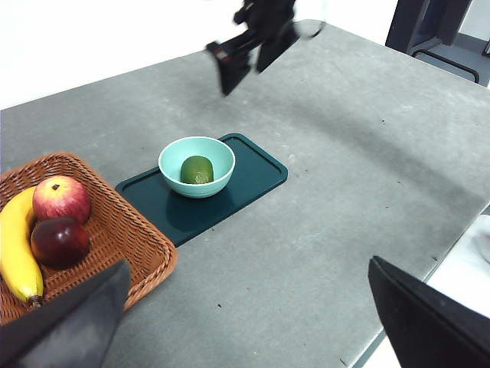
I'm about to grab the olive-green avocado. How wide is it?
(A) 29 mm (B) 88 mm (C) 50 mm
(C) 50 mm
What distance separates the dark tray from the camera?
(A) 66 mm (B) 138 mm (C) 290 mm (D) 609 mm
(D) 609 mm
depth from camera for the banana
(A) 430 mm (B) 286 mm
(A) 430 mm
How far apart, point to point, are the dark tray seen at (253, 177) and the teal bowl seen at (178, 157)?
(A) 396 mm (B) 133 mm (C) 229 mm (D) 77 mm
(B) 133 mm
